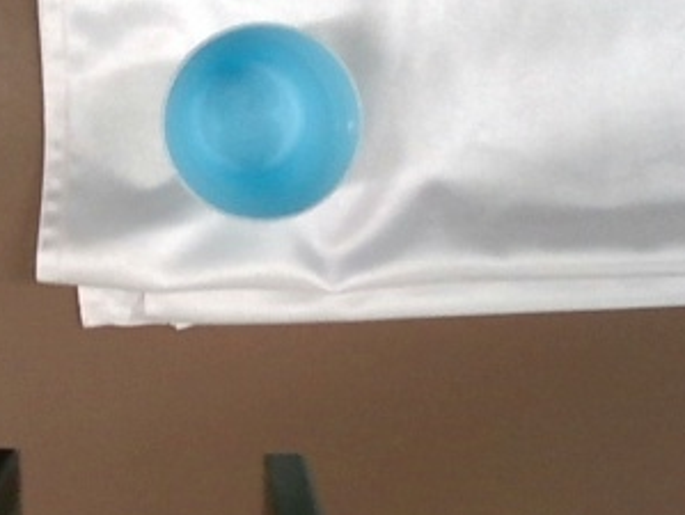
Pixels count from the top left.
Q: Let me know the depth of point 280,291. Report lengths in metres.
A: 0.427 m
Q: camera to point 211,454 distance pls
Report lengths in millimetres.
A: 450 mm
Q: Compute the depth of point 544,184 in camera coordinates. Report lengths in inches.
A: 17.4 in
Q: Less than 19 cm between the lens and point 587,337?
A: no
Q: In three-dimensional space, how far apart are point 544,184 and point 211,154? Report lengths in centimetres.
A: 17.2 cm
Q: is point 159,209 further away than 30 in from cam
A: no
